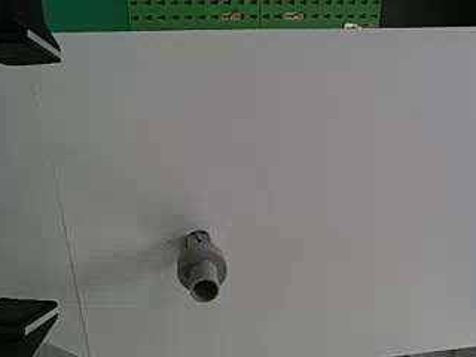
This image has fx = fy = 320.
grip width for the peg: 0.065 metres.
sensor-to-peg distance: 0.390 metres.
